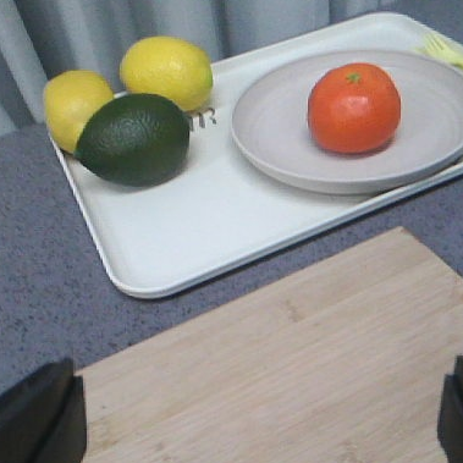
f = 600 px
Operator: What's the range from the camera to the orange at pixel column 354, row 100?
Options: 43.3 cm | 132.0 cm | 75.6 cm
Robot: 43.3 cm
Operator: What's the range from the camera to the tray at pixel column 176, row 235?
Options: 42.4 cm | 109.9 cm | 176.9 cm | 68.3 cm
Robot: 42.4 cm
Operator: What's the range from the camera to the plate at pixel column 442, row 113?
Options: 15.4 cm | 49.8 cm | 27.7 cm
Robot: 49.8 cm
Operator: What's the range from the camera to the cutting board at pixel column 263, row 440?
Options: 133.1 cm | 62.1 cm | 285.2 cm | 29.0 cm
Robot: 29.0 cm
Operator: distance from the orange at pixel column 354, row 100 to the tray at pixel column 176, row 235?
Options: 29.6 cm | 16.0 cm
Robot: 16.0 cm
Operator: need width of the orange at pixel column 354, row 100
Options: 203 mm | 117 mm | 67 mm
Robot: 67 mm
